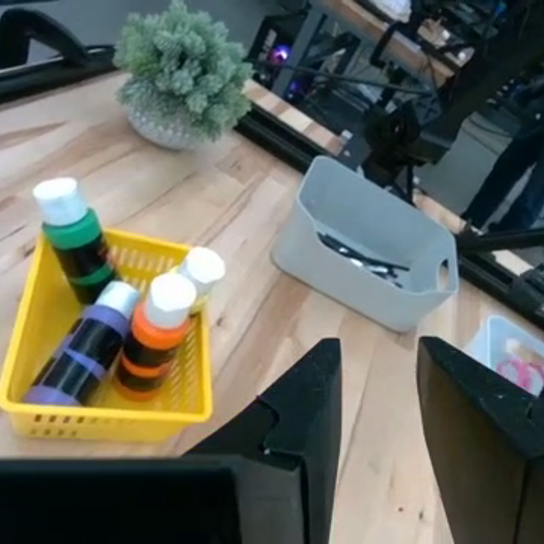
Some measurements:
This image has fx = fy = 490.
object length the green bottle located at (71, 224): 80 mm
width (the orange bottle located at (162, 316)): 31 mm
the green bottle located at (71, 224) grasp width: 33 mm
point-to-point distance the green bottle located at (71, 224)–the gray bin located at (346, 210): 348 mm
